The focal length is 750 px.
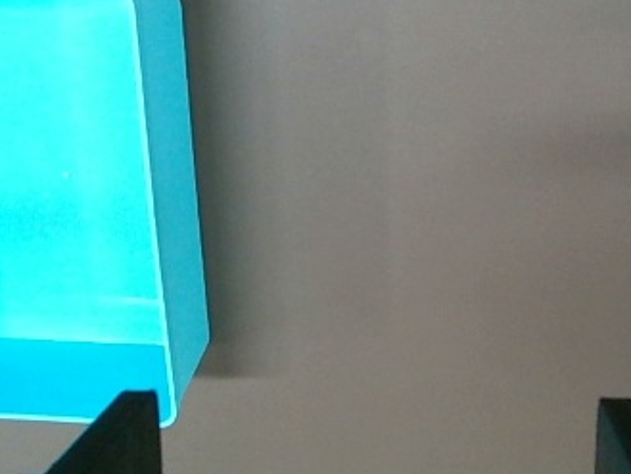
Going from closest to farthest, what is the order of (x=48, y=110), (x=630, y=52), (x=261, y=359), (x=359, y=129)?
1. (x=630, y=52)
2. (x=359, y=129)
3. (x=48, y=110)
4. (x=261, y=359)

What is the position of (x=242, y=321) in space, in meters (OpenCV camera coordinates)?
(-0.060, 0.070, 0.660)

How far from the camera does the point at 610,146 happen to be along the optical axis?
1.775 feet

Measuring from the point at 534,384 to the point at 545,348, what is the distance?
3.6 centimetres

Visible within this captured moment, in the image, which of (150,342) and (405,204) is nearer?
(405,204)

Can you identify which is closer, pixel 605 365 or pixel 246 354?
pixel 605 365

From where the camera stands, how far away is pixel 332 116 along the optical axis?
578 millimetres

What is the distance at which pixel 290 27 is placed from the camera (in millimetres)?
559

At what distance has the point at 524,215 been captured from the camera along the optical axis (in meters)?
0.575

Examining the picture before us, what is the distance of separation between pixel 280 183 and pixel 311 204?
3.0cm

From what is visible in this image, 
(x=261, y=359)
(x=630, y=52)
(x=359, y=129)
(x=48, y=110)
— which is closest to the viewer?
(x=630, y=52)

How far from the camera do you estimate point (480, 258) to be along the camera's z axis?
0.595 meters

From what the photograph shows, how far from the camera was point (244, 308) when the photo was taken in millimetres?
655

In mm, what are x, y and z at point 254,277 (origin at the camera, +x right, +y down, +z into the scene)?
(-49, 32, 642)

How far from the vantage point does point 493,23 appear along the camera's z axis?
52.6cm

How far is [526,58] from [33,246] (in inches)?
17.35

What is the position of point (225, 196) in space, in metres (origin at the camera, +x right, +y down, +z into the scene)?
(-0.071, -0.034, 0.621)

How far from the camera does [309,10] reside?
1.808 feet

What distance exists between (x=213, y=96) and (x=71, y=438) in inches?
14.01

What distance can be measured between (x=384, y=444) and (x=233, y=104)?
0.325 m

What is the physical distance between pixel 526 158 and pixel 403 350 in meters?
0.196

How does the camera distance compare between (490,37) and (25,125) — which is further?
(25,125)

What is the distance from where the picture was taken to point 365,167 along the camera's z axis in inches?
23.13
